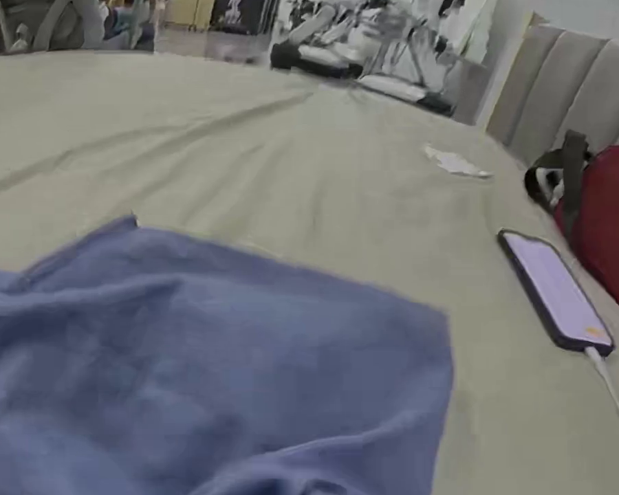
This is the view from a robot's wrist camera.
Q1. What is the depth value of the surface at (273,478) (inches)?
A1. 4.0 inches.

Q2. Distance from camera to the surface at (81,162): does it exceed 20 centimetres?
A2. Yep.

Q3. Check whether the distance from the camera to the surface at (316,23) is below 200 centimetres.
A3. Nope.

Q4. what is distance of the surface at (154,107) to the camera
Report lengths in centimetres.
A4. 47.7 centimetres.

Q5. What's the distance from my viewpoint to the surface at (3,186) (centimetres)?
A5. 26.0 centimetres.

